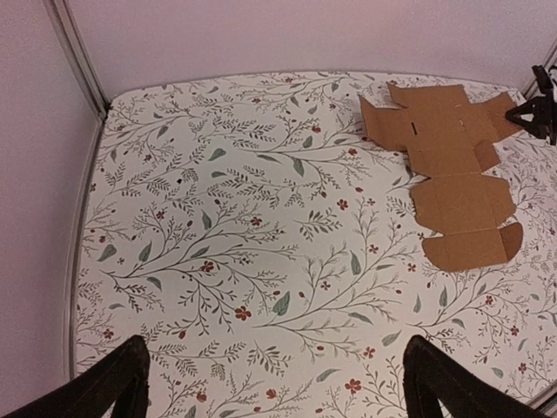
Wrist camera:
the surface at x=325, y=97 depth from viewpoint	544 millimetres
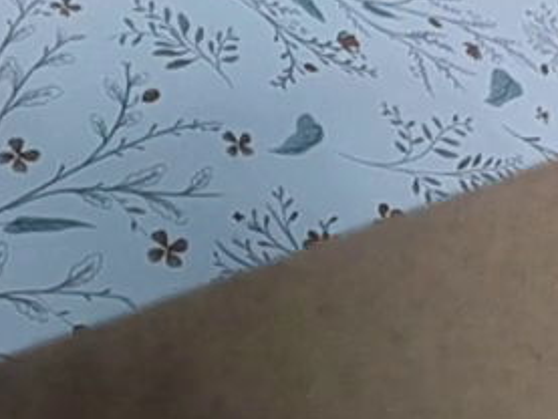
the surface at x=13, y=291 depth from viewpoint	207 millimetres
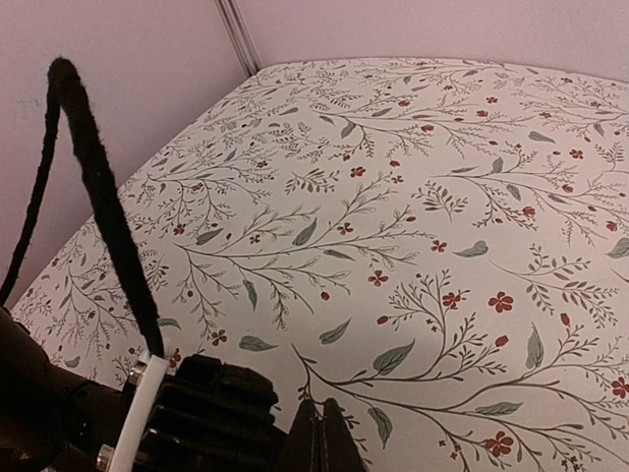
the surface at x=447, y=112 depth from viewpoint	387 millimetres
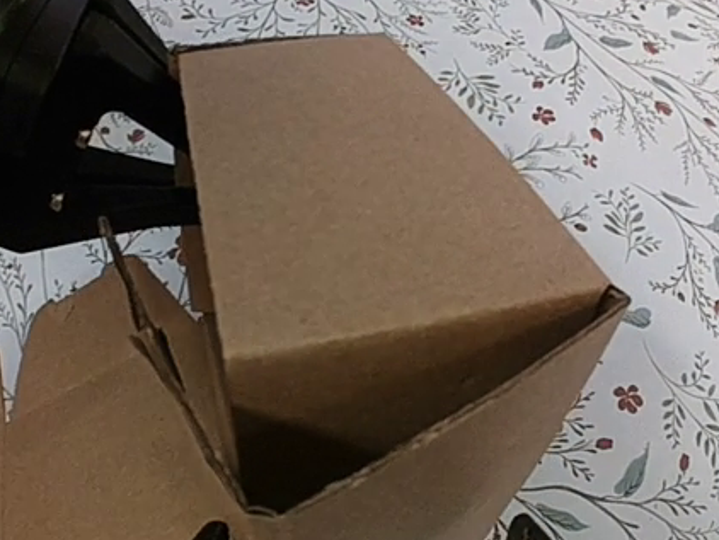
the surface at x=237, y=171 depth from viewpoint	93 millimetres
